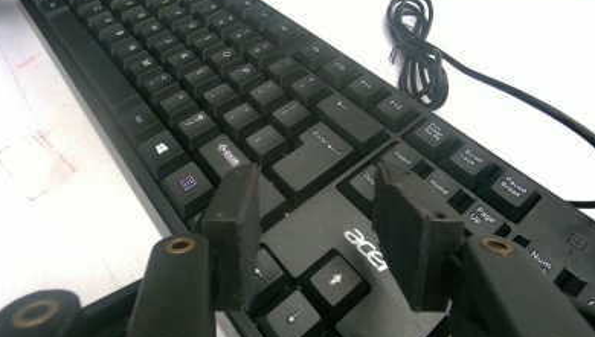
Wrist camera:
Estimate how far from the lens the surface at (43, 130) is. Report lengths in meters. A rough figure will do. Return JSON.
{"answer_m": 0.18}
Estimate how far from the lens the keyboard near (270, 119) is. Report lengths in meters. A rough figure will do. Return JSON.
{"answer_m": 0.16}
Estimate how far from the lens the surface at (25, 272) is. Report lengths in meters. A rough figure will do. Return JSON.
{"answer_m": 0.13}
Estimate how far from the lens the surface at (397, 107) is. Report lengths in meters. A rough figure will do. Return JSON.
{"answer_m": 0.16}
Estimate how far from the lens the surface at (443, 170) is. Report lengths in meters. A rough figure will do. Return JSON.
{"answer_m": 0.14}
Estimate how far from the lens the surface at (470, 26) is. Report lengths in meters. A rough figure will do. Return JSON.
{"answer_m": 0.25}
